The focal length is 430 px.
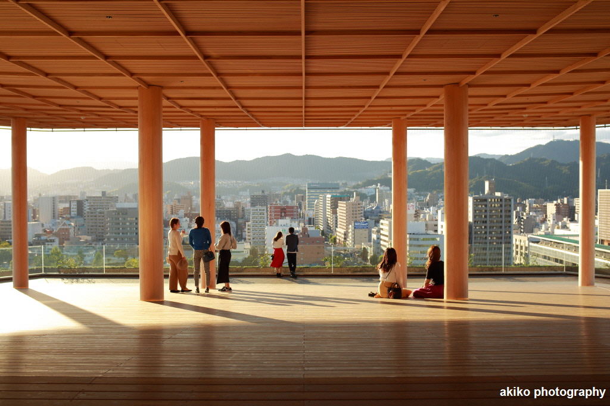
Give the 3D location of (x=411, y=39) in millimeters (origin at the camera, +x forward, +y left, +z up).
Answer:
(7113, -1789, 2736)

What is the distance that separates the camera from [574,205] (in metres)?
16.9

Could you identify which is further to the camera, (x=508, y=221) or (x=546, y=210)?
(x=546, y=210)

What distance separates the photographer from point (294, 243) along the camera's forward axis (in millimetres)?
15586

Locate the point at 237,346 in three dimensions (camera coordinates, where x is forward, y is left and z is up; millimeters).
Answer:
(5629, 887, -1897)

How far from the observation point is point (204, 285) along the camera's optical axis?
44.2 feet

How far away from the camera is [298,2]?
5.70 meters

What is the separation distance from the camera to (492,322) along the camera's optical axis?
23.5 feet

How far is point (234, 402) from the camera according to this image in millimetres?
3789

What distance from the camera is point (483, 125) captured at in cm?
1656

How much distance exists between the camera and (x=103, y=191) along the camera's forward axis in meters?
33.7

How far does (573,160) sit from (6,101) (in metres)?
22.1

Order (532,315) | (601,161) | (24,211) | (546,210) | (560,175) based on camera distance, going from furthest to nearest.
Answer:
(560,175) > (546,210) > (601,161) > (24,211) > (532,315)

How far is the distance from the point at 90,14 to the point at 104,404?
5107mm

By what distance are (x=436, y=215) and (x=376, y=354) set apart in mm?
8092

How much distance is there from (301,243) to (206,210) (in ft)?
12.7

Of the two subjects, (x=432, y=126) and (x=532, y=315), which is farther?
(x=432, y=126)

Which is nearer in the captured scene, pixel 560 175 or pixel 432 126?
pixel 432 126

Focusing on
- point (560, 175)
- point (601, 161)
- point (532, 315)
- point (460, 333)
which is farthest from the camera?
point (560, 175)

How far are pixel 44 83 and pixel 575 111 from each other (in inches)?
591

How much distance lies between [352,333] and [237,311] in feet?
9.20

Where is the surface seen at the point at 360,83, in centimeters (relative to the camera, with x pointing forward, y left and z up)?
(1002, -130, 283)

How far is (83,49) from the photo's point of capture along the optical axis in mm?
7477
